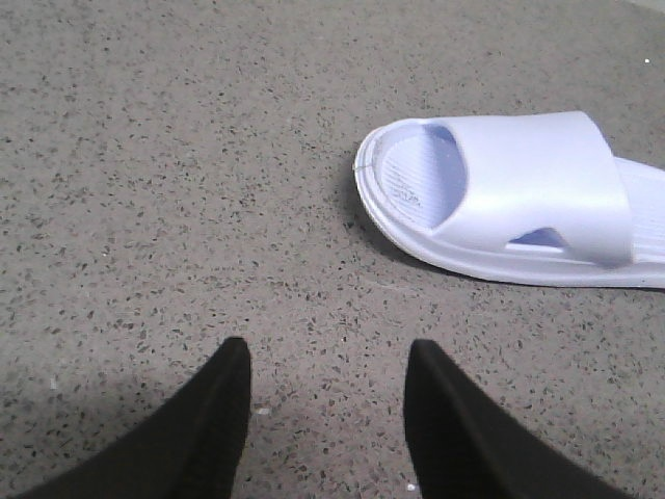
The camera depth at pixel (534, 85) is 38.8 cm.
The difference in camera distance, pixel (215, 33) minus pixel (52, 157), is 8.2 cm.
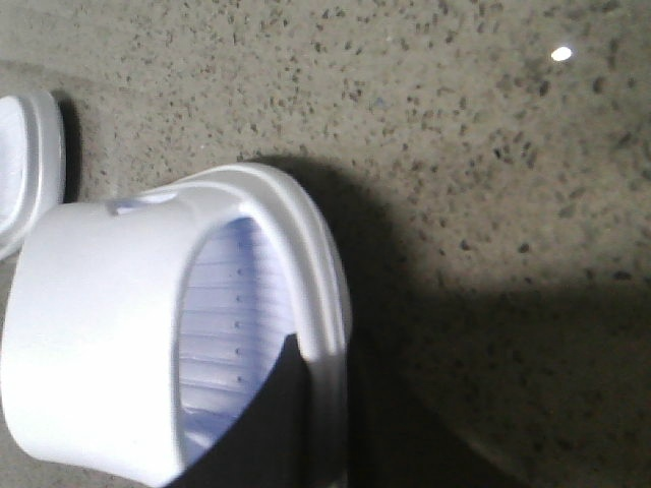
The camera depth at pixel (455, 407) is 12.1 cm.
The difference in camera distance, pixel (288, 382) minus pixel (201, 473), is 2.5 cm.
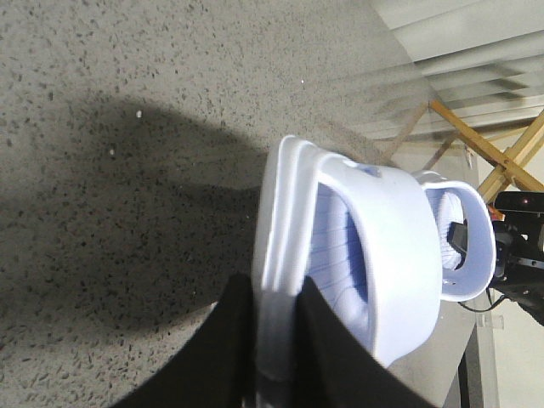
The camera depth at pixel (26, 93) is 15.3 cm.
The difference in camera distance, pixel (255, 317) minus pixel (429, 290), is -7.0 cm.
